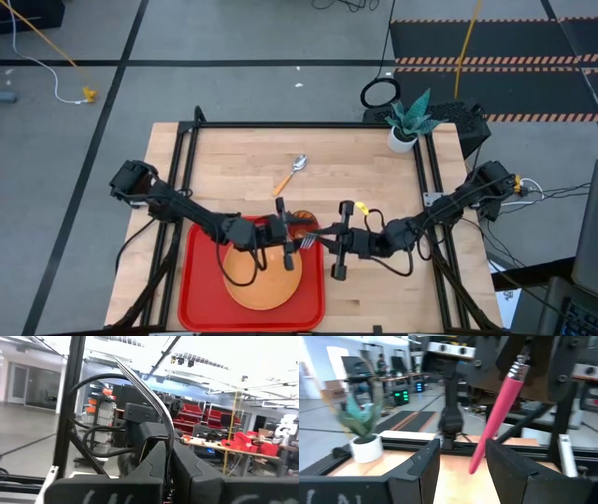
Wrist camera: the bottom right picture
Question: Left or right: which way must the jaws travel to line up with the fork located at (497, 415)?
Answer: right

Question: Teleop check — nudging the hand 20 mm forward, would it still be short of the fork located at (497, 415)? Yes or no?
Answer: No.

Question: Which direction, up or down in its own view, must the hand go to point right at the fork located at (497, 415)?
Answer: up

